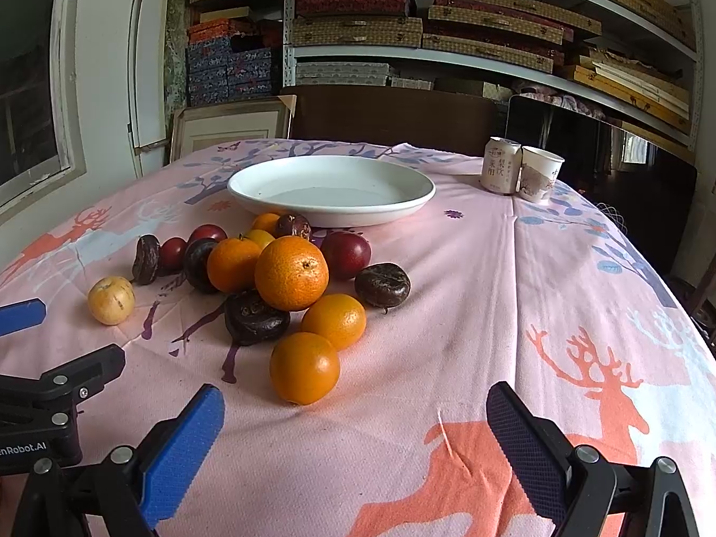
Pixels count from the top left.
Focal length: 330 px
Identify the one closer to the camera: the orange at pixel (303, 362) or the can at pixel (501, 163).
[A] the can [B] the orange
Answer: B
Before the grasp: does the orange at pixel (303, 362) fit within a 18 mm grip aperture?
[A] Yes [B] No
Answer: B
what is distance between the white plate at pixel (332, 189) and the can at pixel (501, 163)
[A] 420 mm [B] 275 mm
Answer: B
